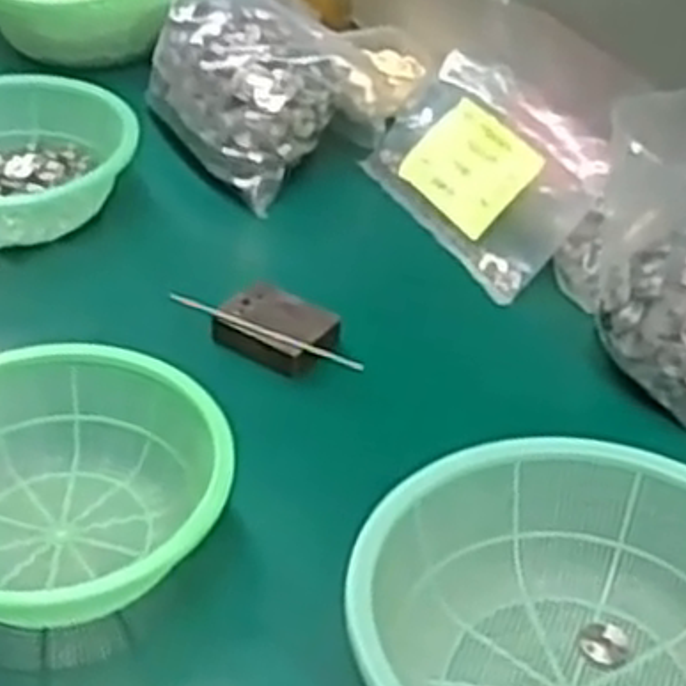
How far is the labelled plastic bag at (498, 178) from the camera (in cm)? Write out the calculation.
Edge pixels: (411, 103), (565, 241)
Physical size ~ 13.5 cm
Size in the image = sqrt((565 - 411)**2 + (241 - 103)**2) = 207 px
Focal length ~ 1210 px
Distance from the camera = focal length * physical size / size in the image = 1210 * 13.5 / 207 = 78.9 cm
